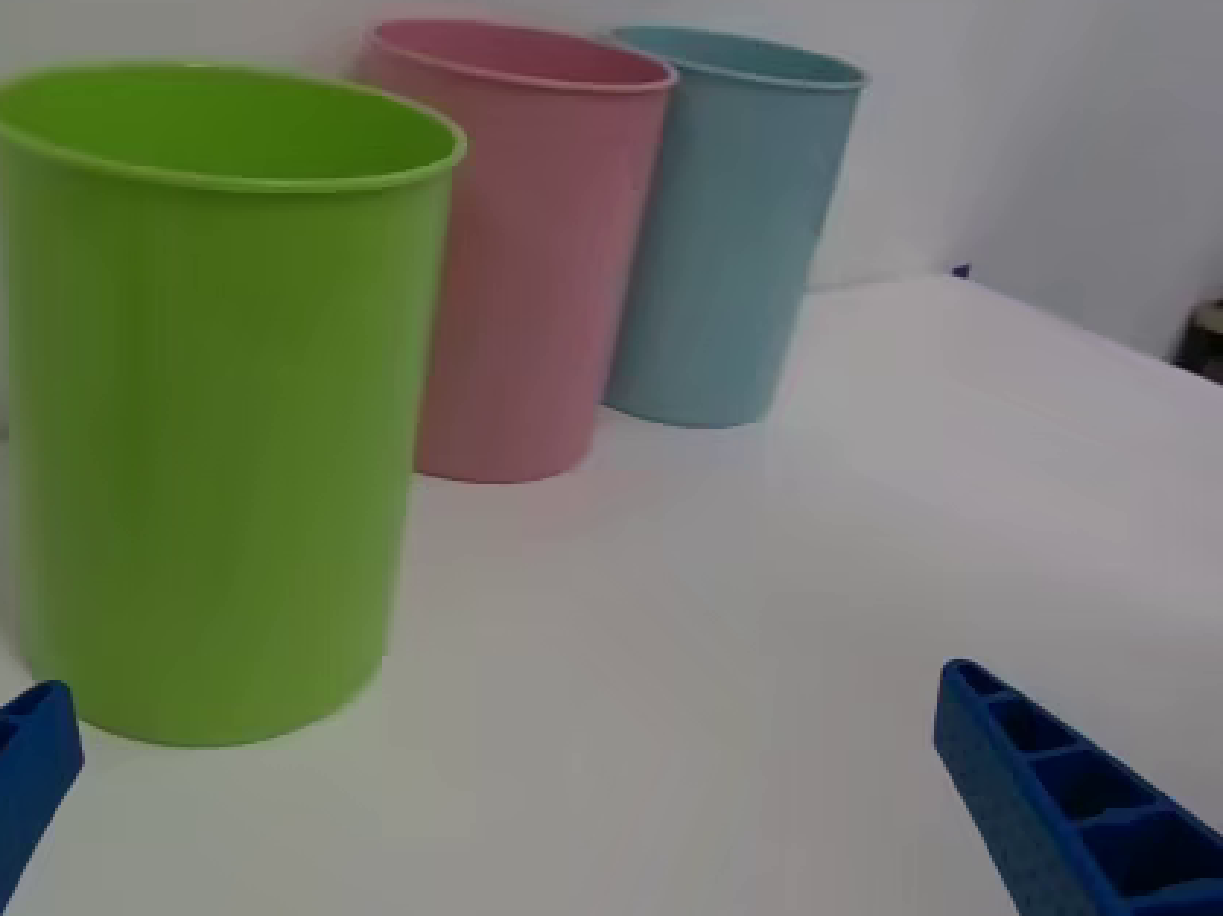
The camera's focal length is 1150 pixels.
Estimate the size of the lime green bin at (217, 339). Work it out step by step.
True size ≈ 26.8 cm
Edges: (223, 68), (223, 742)
Size in pixels = 742 - 68 = 674 px
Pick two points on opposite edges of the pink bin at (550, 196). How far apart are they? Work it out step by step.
True size ≈ 26.5 cm
Edges: (425, 472), (526, 31)
Size in pixels = √((526 - 425)² + (472 - 31)²) = 452 px
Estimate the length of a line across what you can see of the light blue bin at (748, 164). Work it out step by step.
True size ≈ 26.1 cm
Edges: (729, 425), (741, 38)
Size in pixels = √((741 - 729)² + (425 - 38)²) = 387 px
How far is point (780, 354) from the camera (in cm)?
74.7
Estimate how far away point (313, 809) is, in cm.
41.3
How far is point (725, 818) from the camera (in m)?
0.430
